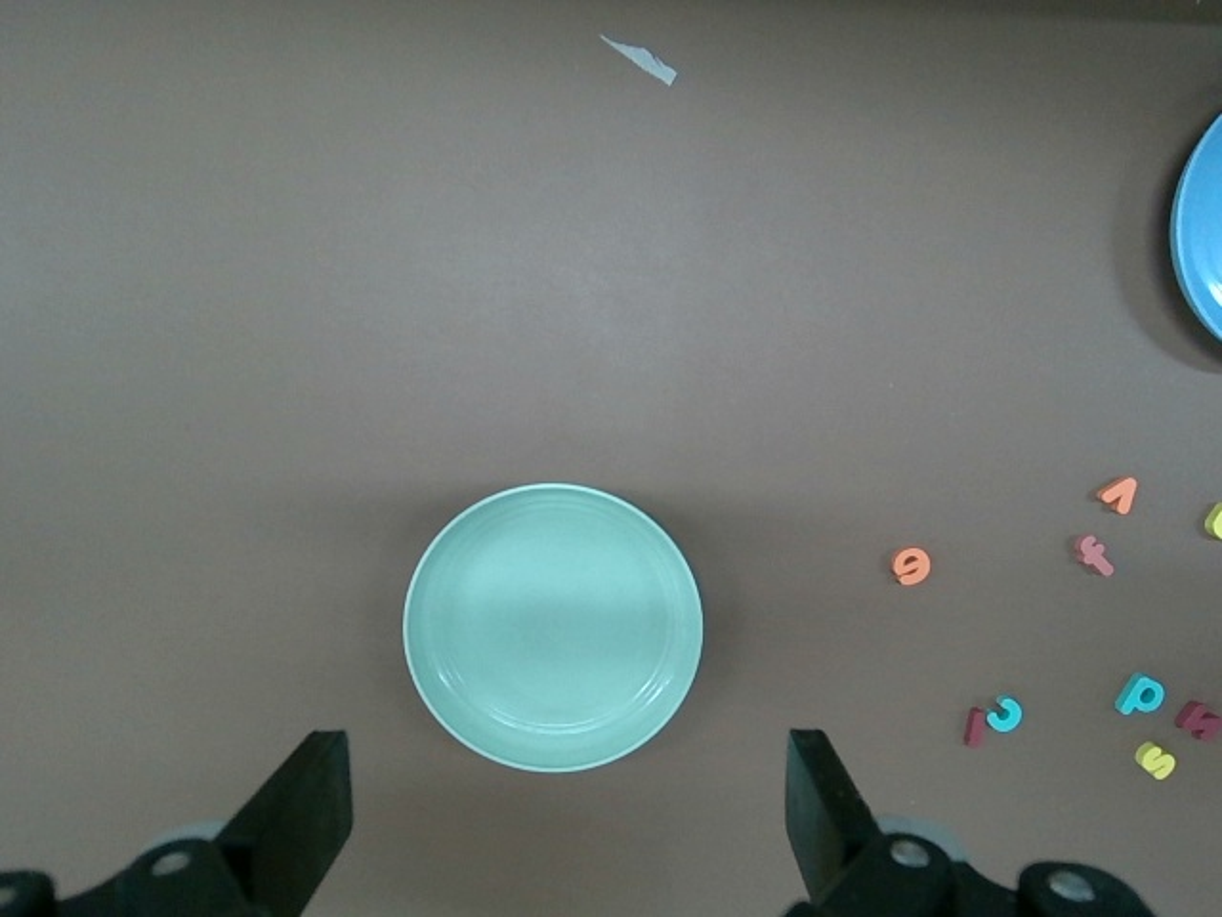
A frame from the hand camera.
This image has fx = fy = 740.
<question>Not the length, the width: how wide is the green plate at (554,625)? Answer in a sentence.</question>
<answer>The width across the green plate at (554,625) works out to 7.8 inches.</answer>
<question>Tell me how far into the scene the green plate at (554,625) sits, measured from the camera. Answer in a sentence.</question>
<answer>The camera depth at the green plate at (554,625) is 20.2 inches.</answer>
